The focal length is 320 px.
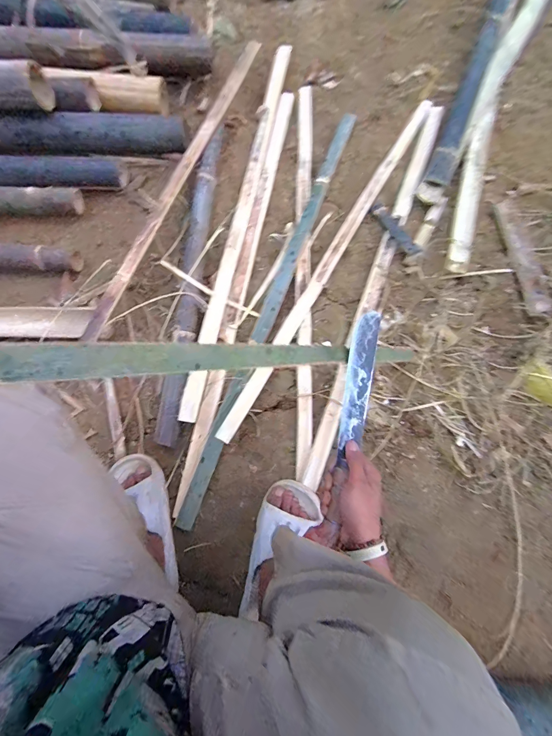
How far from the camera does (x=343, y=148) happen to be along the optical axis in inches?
32.40

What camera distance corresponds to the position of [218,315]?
67.7 cm

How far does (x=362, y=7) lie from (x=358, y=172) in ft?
2.337

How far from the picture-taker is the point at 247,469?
63.2cm

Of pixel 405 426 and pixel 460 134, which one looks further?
pixel 460 134

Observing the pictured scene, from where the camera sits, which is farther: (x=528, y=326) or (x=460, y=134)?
(x=460, y=134)

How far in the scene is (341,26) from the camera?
1.023 meters

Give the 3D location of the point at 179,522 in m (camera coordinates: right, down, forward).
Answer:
(-0.178, 0.285, 0.597)

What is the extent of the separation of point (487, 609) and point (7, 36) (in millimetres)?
1694

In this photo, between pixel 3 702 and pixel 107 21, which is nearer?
pixel 3 702

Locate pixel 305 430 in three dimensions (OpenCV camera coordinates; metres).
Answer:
(0.058, 0.124, 0.636)

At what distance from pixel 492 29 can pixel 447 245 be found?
84.5 centimetres

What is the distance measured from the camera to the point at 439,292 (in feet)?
2.414

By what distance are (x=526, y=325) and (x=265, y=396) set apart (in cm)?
59.8

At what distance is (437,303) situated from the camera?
72.8cm

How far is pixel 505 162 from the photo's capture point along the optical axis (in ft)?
2.854

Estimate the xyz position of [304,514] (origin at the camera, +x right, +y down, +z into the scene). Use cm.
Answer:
(5.1, 25.9, 57.2)

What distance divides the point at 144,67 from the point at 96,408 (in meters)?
0.838

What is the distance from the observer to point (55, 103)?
72.9 centimetres

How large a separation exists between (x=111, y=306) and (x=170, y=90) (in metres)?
0.628

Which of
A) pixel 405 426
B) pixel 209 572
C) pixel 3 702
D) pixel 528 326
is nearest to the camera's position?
pixel 3 702

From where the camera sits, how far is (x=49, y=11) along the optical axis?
833 millimetres

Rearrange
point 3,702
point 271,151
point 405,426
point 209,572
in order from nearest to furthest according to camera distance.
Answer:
point 3,702 → point 209,572 → point 405,426 → point 271,151
